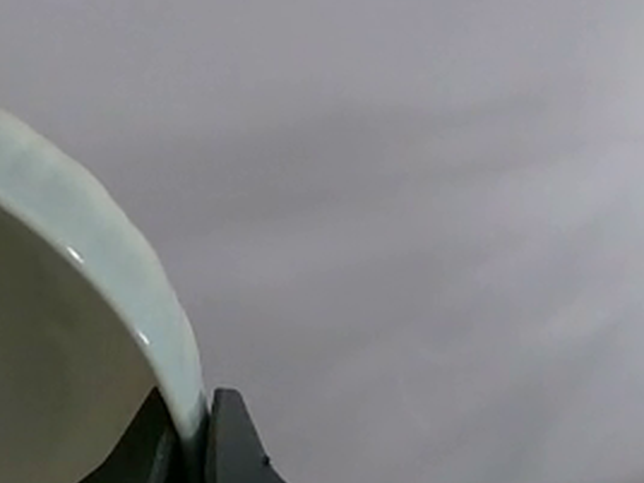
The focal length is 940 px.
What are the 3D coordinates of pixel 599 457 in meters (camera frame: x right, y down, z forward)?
(0.223, 0.175, 0.772)

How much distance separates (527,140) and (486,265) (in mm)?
95

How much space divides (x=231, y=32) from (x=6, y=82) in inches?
5.52

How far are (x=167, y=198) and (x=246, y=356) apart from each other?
143 mm

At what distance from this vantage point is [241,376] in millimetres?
697

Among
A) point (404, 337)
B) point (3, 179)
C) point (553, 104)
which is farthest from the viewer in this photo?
point (404, 337)

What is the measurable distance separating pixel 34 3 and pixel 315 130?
18.6 cm

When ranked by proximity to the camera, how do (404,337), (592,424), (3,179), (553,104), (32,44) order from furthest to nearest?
(592,424) > (404,337) > (553,104) > (32,44) > (3,179)

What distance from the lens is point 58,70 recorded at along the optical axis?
1.843 ft

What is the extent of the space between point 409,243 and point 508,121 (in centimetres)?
10.4

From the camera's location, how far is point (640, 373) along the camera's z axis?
72.8cm

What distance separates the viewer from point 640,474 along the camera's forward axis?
0.79 m

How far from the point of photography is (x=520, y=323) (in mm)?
693

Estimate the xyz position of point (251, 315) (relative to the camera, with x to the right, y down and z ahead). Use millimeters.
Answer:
(-51, 53, 669)

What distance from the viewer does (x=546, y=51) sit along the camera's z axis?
1.929ft

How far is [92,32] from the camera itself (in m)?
0.55

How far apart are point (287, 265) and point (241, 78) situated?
0.14 meters

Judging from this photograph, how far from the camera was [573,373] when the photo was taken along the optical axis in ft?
2.37

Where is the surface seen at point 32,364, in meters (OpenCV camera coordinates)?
(-0.049, 0.021, 0.156)

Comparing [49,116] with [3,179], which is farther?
[49,116]

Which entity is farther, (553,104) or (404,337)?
(404,337)

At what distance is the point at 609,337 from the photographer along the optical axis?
70.7cm

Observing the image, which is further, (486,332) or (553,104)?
(486,332)
